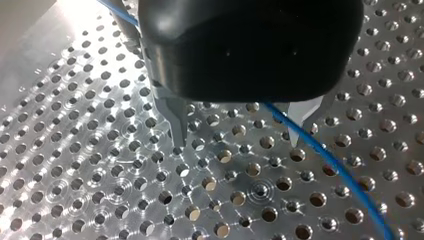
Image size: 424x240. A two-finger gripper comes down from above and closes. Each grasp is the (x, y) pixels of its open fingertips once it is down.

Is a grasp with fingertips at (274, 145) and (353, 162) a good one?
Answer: Yes

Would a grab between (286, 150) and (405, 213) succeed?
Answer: Yes

